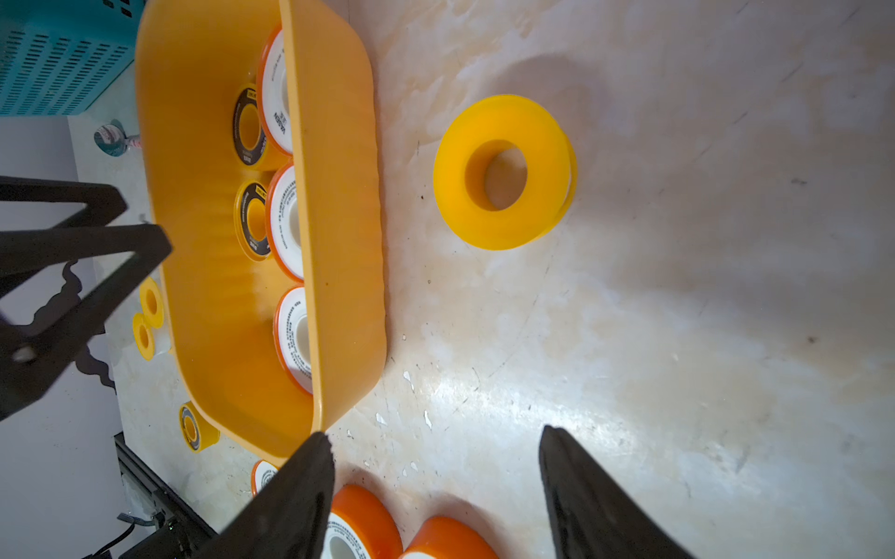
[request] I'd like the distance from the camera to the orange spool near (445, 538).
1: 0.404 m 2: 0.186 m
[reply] 2
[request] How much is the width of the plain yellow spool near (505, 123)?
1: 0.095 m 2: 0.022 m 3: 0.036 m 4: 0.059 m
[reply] 4
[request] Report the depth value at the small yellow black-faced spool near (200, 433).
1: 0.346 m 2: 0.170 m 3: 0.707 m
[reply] 1
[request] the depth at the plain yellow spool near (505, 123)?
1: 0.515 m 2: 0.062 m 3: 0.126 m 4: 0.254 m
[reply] 3
